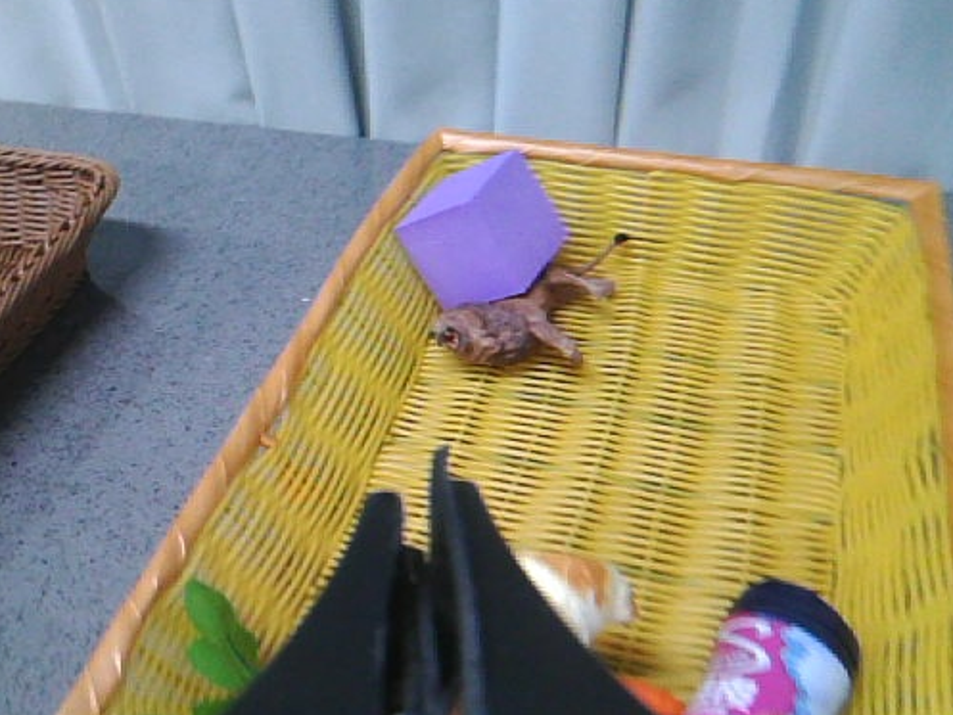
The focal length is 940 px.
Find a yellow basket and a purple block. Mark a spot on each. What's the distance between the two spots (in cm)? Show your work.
Yellow basket: at (760, 420), depth ≈ 47.0 cm
Purple block: at (486, 229), depth ≈ 48.5 cm
Gap in the image plane ≈ 16.5 cm
Depth gap = 48.5 - 47.0 = 1.5 cm
Total distance = sqrt(gap in the image plane^2 + depth gap^2) = sqrt(16.5^2 + 1.5^2) = 16.6 cm
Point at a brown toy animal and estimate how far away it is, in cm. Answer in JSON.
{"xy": [499, 332], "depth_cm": 48.4}
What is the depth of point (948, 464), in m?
0.372
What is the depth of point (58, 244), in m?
0.524
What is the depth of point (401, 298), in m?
0.512
